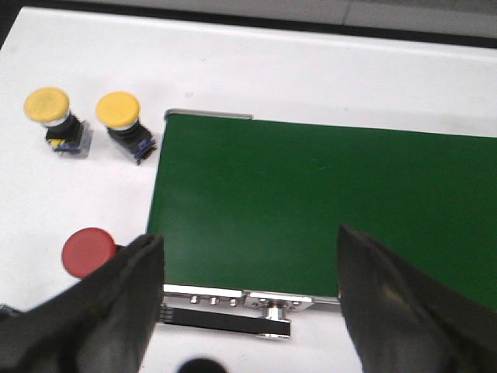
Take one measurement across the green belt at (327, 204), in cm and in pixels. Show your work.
Actual size ≈ 14.5 cm
Opposite edges: (320, 295), (333, 127)
Apparent size = √((333 − 320)² + (295 − 127)²) = 169 px
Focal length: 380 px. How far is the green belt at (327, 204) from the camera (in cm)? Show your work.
Depth = focal length × actual size / apparent size = 380 × 14.5 / 169 = 32.6 cm
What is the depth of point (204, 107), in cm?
42.6
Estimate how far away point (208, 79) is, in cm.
44.3
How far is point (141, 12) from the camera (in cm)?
49.1
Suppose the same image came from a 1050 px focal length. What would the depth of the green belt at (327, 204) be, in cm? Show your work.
Depth = focal length × actual size / apparent size = 1050 × 14.5 / 169 = 90.1 cm
